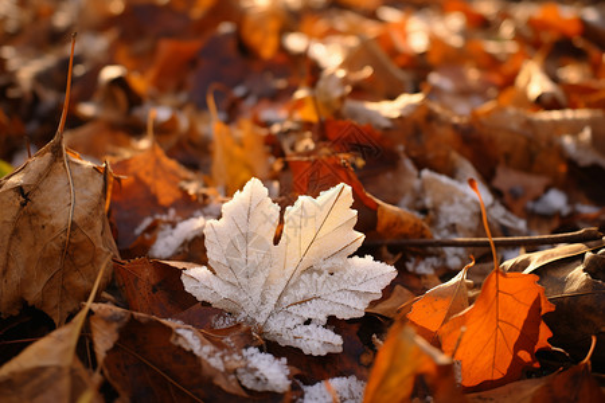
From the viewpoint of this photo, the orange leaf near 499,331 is 23.8 cm away.
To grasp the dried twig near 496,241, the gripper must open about 0.3 cm.
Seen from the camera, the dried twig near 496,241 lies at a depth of 28.0 cm.
